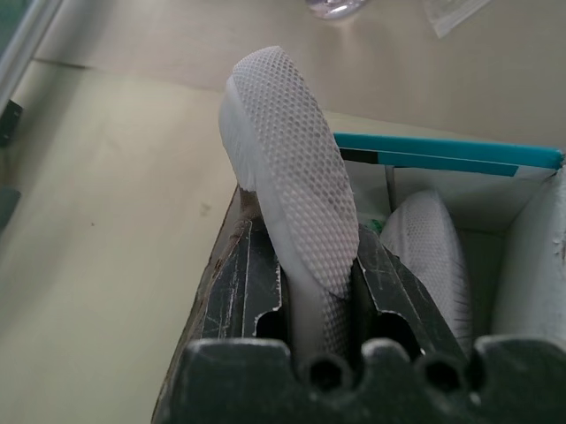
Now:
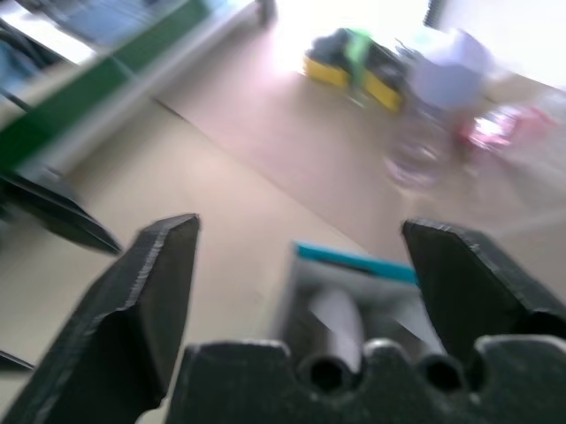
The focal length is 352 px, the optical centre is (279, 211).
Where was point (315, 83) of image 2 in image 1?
out of view
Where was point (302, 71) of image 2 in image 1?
out of view
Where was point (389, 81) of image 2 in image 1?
out of view
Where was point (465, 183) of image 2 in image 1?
out of view
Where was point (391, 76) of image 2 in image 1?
out of view
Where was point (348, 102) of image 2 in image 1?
out of view
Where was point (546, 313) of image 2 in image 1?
on the gripper
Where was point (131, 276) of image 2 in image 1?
on the gripper
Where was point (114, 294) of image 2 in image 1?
on the gripper
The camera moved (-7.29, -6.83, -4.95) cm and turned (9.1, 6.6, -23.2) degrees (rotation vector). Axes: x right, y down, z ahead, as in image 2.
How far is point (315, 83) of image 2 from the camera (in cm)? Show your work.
In image 1: out of view, so can't triangulate
Estimated depth ≈ 49.7 cm
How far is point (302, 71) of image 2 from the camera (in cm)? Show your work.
In image 1: out of view, so can't triangulate
Estimated depth ≈ 51.4 cm
